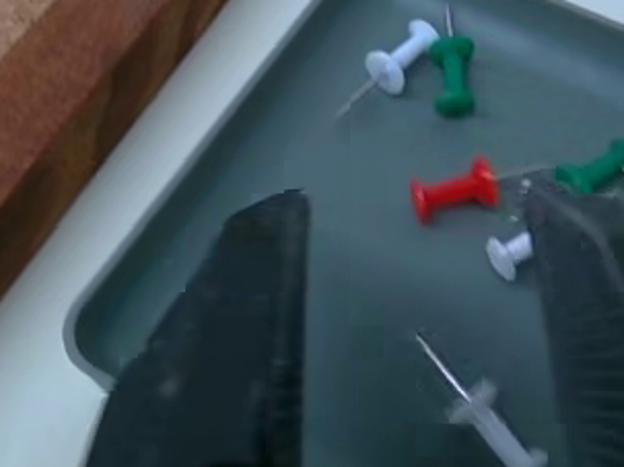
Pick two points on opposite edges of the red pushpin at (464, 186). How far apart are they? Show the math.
Actual span ≈ 1.5 cm
Edge pixels: (413, 199), (497, 179)
Span in pixels = √((497 − 413)² + (199 − 179)²) = 86 px
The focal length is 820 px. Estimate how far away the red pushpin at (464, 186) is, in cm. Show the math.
Depth = focal length × actual span ÷ span in pixels = 820 × 1.5 ÷ 86 = 14.3 cm
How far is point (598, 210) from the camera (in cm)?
8.3
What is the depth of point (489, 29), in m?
0.158
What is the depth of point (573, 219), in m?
0.083
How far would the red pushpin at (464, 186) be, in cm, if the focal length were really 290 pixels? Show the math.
Depth = focal length × actual span ÷ span in pixels = 290 × 1.5 ÷ 86 = 5.1 cm
